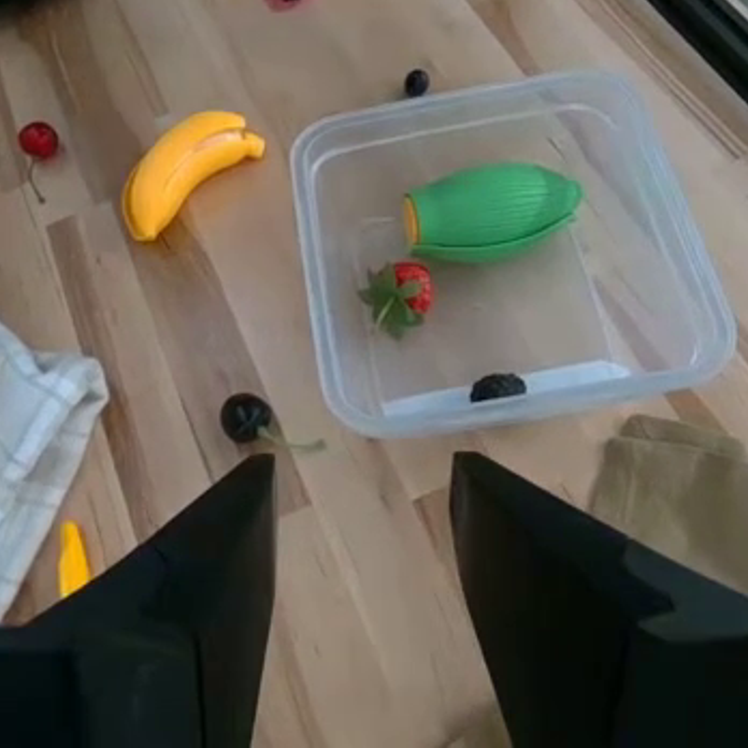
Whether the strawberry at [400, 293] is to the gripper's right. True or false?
true
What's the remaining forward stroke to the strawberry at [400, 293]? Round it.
24 cm
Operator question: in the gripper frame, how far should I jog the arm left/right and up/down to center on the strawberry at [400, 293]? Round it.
4 cm to the right, 3 cm down
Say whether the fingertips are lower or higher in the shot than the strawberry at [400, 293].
lower
